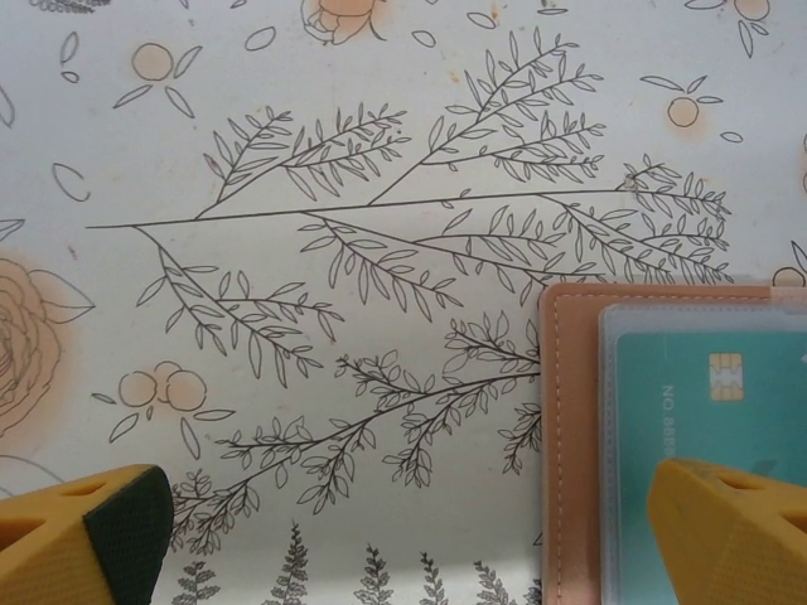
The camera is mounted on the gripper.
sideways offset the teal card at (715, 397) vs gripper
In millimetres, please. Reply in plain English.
For the teal card at (715, 397): 73 millimetres right.

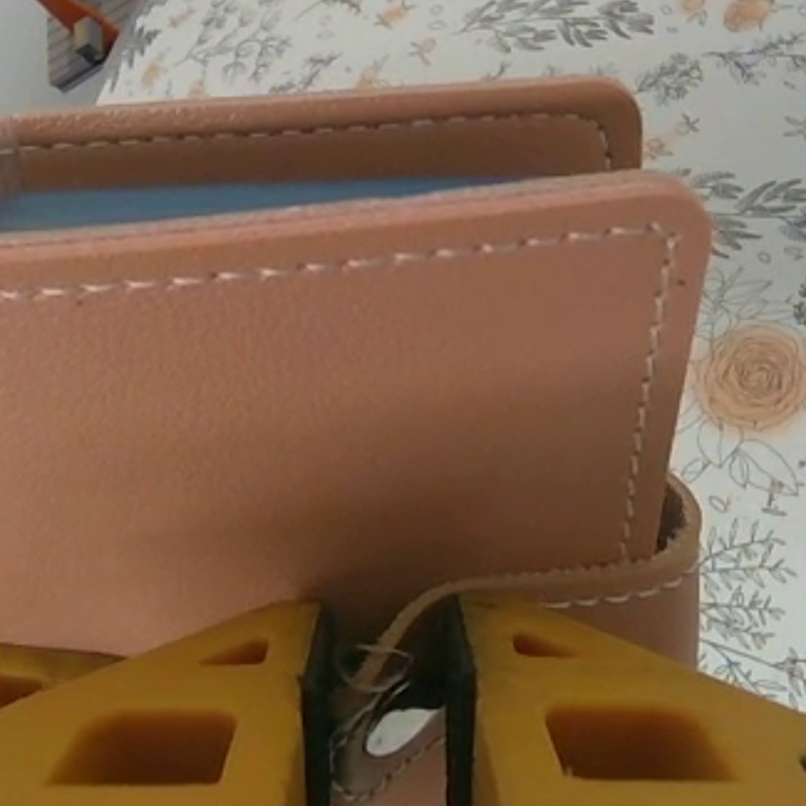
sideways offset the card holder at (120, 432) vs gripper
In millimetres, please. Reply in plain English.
For the card holder at (120, 432): 21 millimetres left.

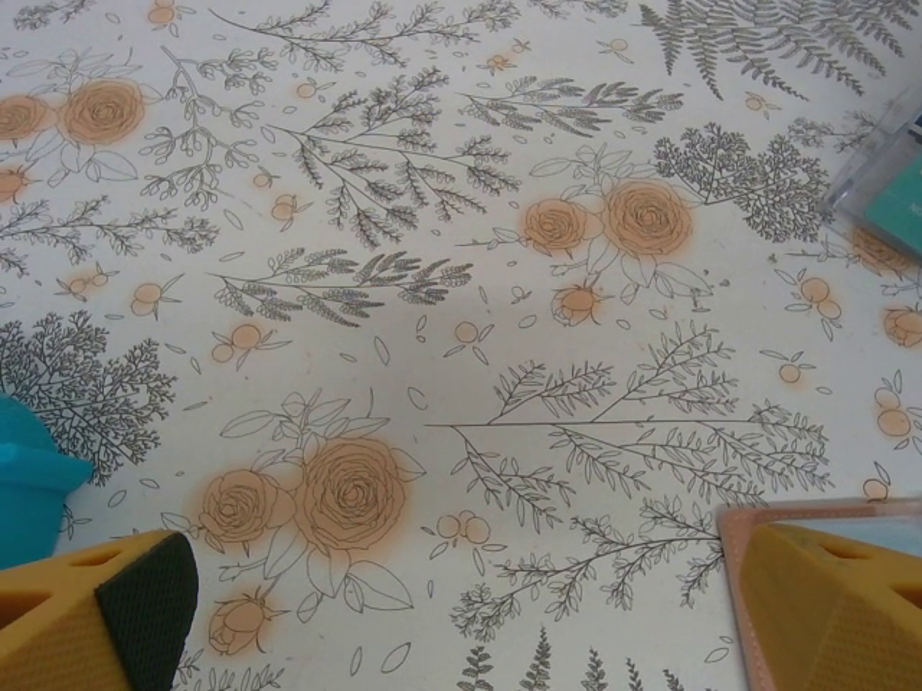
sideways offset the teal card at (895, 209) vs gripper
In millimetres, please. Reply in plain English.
For the teal card at (895, 209): 184 millimetres right.

